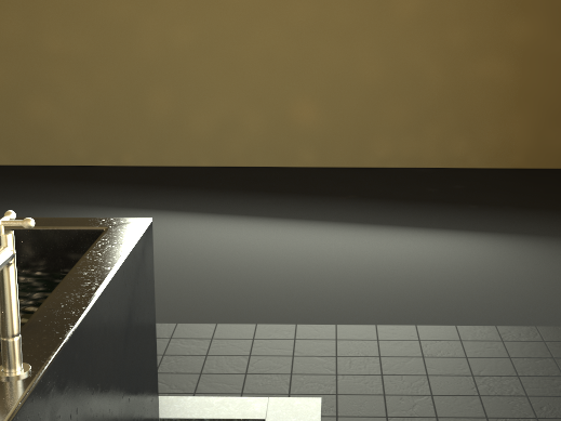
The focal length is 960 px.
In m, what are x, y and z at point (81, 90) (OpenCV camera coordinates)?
(-1.35, -0.82, 6.54)

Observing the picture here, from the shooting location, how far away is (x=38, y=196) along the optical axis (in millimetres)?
5818

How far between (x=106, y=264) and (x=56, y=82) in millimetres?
4734

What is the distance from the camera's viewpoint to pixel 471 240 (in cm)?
484

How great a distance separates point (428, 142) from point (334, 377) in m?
3.49

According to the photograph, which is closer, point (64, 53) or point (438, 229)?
point (438, 229)

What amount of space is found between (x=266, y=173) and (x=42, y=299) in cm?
426

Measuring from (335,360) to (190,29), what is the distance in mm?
3549

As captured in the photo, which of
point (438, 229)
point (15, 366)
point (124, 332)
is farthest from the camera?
point (438, 229)

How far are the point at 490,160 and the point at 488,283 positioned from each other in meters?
2.46

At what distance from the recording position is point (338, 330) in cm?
368

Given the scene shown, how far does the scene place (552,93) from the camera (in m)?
6.37

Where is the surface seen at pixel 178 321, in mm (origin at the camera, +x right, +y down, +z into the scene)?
(-396, 435, 3795)

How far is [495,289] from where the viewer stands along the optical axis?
4.12 meters

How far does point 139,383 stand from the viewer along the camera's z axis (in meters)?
2.29

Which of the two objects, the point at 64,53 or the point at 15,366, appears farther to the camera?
the point at 64,53

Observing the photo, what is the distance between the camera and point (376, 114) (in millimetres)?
6473

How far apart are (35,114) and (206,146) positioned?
119cm

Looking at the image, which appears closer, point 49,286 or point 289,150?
point 49,286

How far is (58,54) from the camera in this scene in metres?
6.49

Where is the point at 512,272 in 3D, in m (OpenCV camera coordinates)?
(1.06, 0.28, 4.34)

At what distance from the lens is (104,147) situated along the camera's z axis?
664 centimetres

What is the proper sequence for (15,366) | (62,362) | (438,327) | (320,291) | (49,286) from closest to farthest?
(15,366)
(62,362)
(49,286)
(438,327)
(320,291)
